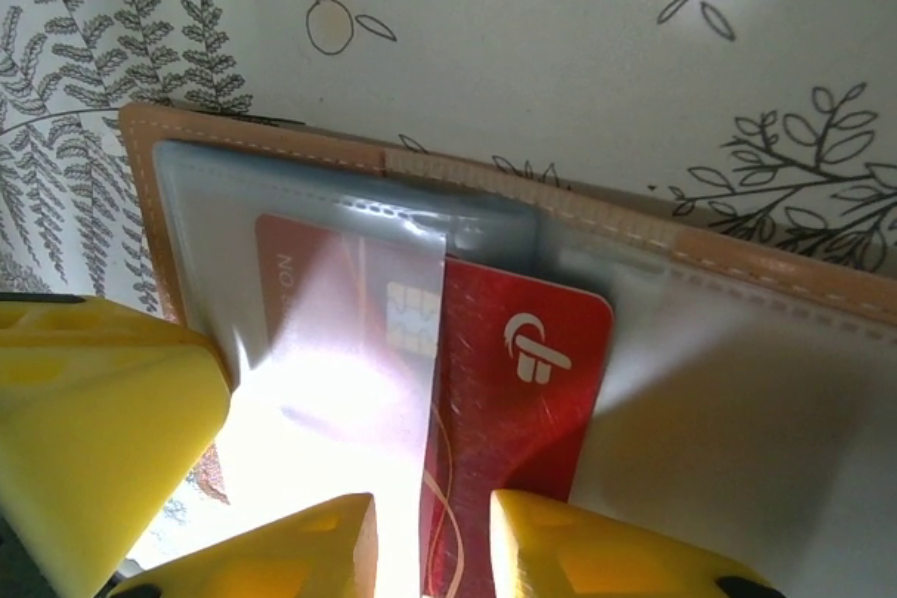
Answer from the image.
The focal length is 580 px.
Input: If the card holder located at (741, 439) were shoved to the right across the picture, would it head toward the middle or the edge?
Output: The edge.
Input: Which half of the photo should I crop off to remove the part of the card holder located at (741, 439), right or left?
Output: Right.
